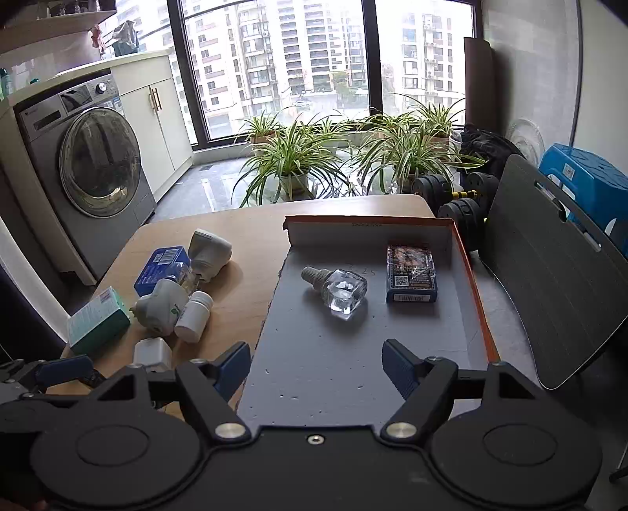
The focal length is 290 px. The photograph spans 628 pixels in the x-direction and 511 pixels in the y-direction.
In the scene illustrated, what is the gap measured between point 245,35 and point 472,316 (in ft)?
6.47

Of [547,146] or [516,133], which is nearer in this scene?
[547,146]

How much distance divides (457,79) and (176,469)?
2.12 metres

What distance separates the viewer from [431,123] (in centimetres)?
132.5

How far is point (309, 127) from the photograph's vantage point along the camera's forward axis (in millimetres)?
1262

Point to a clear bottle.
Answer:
[337, 289]

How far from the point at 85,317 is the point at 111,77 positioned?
1.28 metres

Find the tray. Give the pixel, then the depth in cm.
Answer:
(353,353), 28.4 cm

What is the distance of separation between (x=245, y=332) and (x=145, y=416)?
27.2 cm

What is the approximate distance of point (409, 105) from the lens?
1.57 m

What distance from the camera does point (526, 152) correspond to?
1.06 m

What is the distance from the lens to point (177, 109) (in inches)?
61.69

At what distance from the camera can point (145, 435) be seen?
0.05 metres

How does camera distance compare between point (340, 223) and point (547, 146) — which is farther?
point (547, 146)

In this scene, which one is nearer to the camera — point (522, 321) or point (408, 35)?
point (522, 321)

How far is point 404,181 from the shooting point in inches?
44.77

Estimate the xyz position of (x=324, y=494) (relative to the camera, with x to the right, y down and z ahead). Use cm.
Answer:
(0.2, 3.7, 3.9)

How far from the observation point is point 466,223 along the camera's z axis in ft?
2.73

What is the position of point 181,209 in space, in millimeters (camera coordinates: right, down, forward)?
(-709, -351, 1415)

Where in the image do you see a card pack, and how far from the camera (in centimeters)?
[410, 272], 32.9 centimeters
